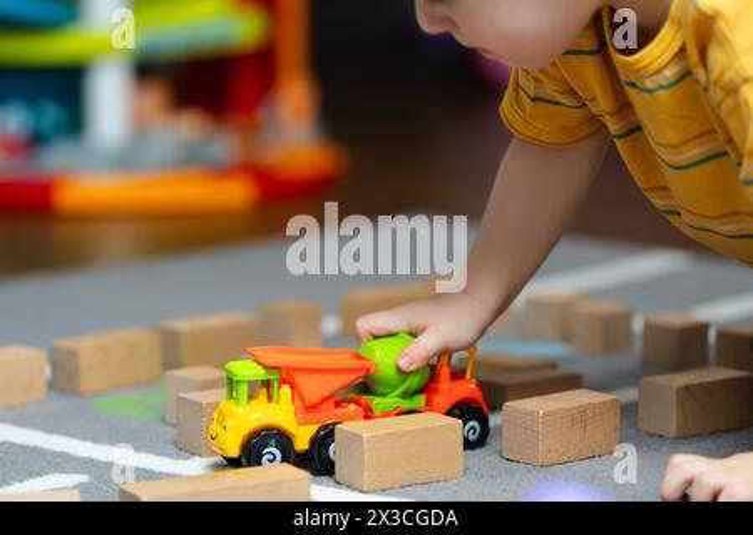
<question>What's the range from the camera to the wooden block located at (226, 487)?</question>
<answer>Around 132.9 cm.</answer>
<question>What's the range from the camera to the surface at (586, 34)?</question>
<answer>Around 148.4 cm.</answer>
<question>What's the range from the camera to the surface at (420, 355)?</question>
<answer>Around 153.9 cm.</answer>
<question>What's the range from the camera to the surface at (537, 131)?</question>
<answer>Around 159.7 cm.</answer>
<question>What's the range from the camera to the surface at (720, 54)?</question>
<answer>Around 136.7 cm.</answer>
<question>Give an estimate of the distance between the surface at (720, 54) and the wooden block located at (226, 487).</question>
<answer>Around 41.9 cm.</answer>
